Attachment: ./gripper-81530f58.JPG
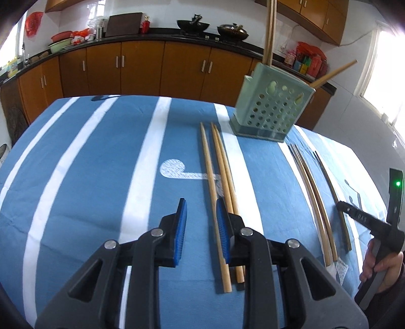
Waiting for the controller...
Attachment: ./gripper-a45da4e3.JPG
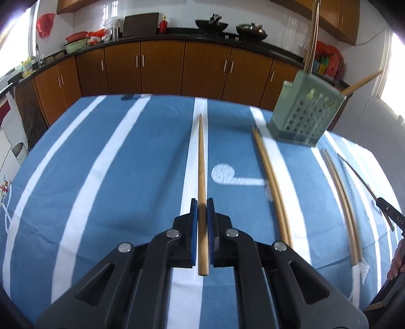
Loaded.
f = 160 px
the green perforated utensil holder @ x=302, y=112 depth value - 0.223 metres
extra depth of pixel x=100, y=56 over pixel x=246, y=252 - 0.861 metres
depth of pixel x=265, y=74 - 1.114 metres
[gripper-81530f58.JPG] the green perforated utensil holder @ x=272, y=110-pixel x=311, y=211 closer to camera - pixel x=311, y=211
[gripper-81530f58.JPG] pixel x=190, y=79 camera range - 1.192 metres
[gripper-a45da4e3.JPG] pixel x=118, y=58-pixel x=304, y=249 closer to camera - pixel x=304, y=249
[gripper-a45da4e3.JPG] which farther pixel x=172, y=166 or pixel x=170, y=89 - pixel x=170, y=89
